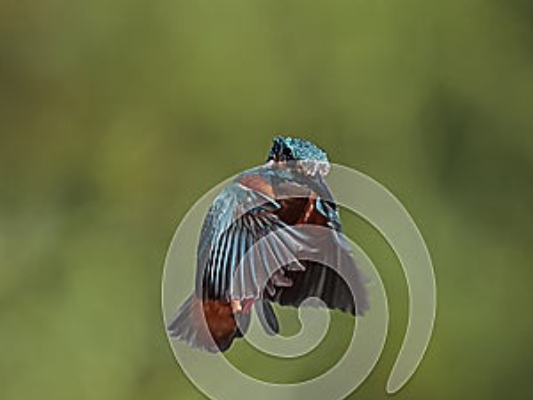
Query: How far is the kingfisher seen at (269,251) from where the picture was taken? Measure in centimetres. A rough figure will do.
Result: 95 centimetres.
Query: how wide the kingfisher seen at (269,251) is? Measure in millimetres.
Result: 94 millimetres.
